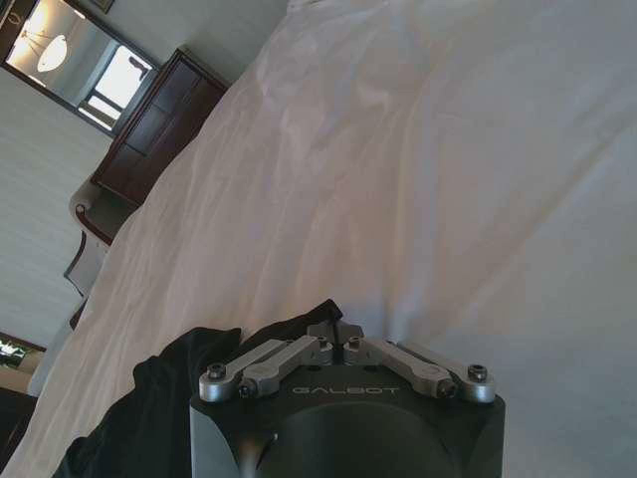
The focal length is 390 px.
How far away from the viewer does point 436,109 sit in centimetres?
26.7

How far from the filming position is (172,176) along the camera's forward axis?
118.5 cm

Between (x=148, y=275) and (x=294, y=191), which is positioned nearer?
(x=294, y=191)

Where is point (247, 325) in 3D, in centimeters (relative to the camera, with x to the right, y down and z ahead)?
(-6.0, 7.5, 35.0)

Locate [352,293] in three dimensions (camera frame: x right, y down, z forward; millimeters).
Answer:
(25, 34, 258)

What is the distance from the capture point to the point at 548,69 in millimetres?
213

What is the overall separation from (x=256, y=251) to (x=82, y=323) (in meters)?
0.873

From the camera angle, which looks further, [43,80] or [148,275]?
[43,80]

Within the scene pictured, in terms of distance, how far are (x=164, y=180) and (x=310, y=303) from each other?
1.100 m

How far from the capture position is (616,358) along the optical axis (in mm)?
133

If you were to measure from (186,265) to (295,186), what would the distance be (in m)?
0.236

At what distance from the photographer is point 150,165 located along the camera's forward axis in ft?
9.533

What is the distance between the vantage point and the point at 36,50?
109.63 inches

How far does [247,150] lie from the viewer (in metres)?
0.639

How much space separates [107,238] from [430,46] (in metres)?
2.948

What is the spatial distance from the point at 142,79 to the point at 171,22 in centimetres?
48.0

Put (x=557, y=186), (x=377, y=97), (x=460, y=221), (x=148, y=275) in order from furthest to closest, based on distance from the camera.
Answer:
(x=148, y=275) > (x=377, y=97) > (x=460, y=221) > (x=557, y=186)

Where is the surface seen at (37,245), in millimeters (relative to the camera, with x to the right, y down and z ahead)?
(-2506, 30, 3498)

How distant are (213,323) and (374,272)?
0.720 ft

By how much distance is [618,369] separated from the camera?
0.431 feet

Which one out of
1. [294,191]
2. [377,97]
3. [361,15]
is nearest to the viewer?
[377,97]

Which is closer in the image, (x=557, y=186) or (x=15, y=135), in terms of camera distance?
(x=557, y=186)

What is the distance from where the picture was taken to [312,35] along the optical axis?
0.678 m
